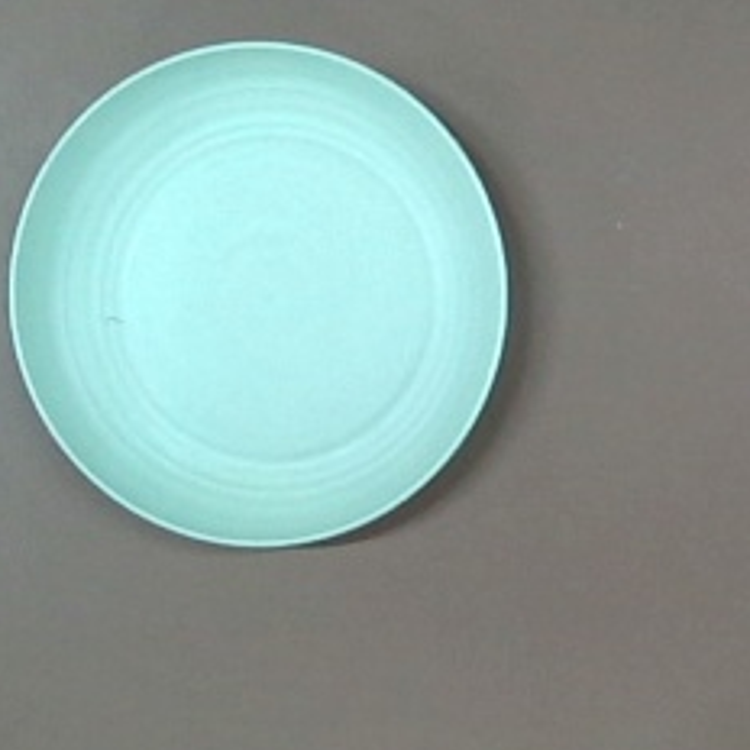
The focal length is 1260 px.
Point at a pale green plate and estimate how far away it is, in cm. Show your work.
Position in the image: (263, 286)
Edge pixels: (258, 43), (258, 544)
Size in pixels = 544 - 43 = 501 px
Real size ≈ 22.7 cm
Distance = focal length × real size / size in pixels = 1260 × 22.7 / 501 = 57.1 cm
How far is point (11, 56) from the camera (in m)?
0.59
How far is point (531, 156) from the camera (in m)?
0.58
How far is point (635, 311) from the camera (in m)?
0.58
